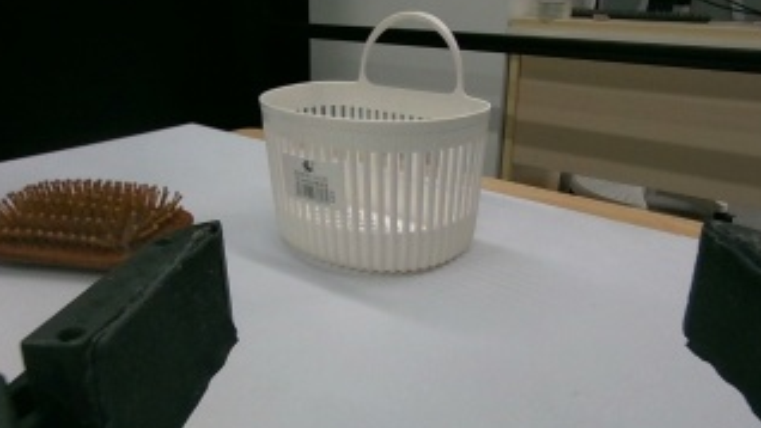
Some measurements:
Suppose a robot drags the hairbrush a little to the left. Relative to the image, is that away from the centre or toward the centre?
Away from the centre
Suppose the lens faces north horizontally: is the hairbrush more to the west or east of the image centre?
West
